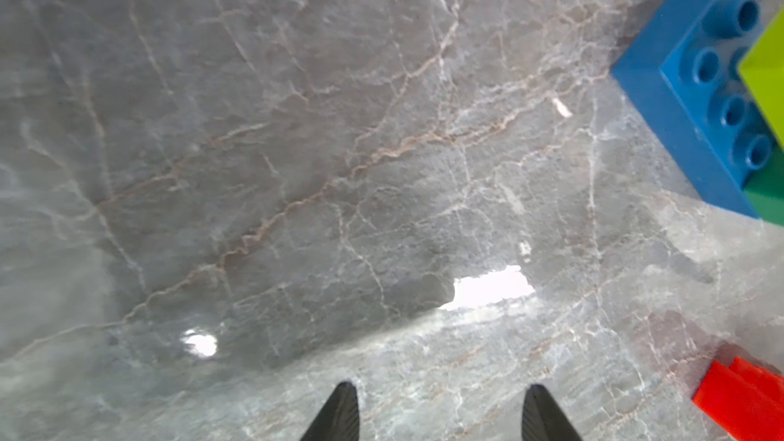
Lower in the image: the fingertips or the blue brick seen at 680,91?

The fingertips

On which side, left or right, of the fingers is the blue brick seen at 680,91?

Right

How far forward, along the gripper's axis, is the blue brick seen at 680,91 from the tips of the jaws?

42 mm

